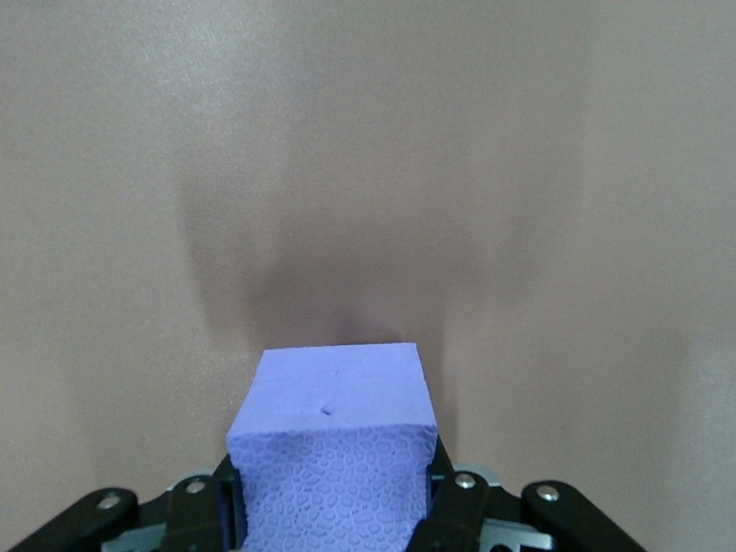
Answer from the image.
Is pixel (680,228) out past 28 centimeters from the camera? no
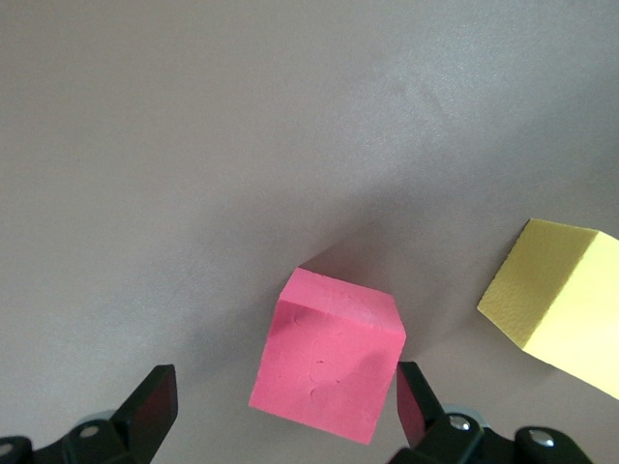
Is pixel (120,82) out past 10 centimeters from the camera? yes
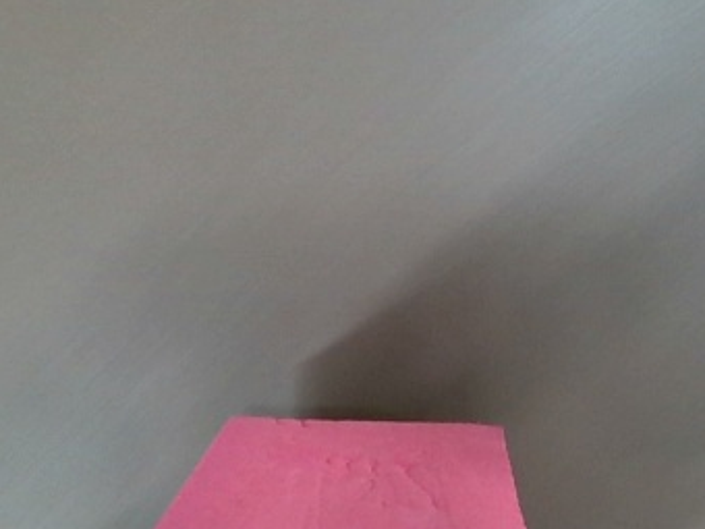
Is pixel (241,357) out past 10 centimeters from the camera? yes
